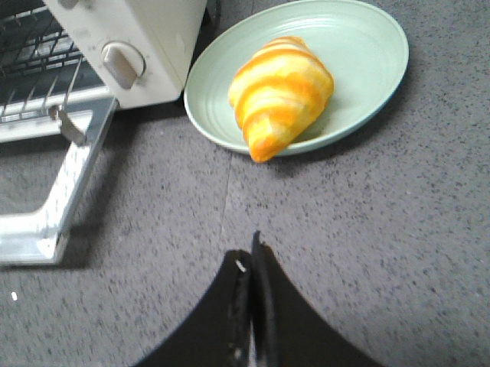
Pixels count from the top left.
Determine the axial distance between the fingertips and the bread @ <279, 92>. Answer: 17.6 cm
Tell me which way, left or right, the TCP should go for the bread @ <279, 92>. Answer: right
what's the side-to-side gap from the fingers to the pale green plate @ <360, 42> Answer: right 10.3 cm
How far past the fingertips, in the pointing direction, is the pale green plate @ <360, 42>? Answer: 27.4 cm
